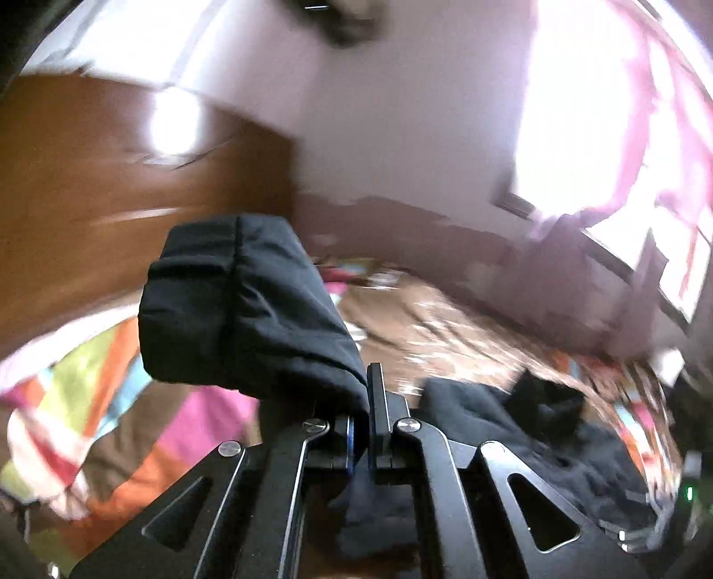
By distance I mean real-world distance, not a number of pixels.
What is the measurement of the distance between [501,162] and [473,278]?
0.512 m

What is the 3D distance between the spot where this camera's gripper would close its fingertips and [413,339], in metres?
0.462

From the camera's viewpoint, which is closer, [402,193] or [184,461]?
[184,461]

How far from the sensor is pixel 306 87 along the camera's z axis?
2.816 ft

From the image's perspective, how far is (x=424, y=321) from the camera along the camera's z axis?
67.3 centimetres

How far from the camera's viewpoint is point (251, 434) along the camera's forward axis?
0.960ft

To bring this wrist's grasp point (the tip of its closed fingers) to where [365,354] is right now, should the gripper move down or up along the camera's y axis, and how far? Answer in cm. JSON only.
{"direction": "down", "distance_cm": 6.7}

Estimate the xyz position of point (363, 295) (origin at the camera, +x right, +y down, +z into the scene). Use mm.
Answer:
(11, -11, 697)

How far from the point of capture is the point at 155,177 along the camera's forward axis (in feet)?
1.364

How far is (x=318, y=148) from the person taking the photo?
102.7 cm

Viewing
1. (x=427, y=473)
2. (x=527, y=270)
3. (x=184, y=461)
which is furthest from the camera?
(x=527, y=270)

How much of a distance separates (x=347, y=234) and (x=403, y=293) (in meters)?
0.506

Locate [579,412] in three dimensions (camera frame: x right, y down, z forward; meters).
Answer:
(0.408, 0.209, 0.349)

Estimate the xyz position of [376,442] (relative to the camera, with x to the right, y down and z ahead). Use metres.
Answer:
(0.005, 0.043, 0.074)

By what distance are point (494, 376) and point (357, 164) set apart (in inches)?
36.88

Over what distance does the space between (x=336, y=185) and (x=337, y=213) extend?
4.81 inches

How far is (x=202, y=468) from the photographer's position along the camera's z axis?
5.5cm

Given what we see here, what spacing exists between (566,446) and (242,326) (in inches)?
20.62

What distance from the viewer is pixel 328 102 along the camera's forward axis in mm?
944

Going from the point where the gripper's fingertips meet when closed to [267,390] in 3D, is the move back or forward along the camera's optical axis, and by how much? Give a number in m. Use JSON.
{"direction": "back", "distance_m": 0.041}

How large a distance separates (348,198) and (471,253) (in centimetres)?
55.7

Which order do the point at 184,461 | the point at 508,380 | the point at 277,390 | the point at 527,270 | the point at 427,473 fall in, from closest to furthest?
the point at 427,473 → the point at 277,390 → the point at 184,461 → the point at 508,380 → the point at 527,270

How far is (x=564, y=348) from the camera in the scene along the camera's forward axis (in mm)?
861

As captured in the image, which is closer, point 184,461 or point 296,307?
point 296,307

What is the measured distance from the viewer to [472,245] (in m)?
1.034

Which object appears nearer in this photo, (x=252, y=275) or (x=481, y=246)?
(x=252, y=275)

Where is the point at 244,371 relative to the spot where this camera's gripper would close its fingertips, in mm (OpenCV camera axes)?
(-41, -9, -41)
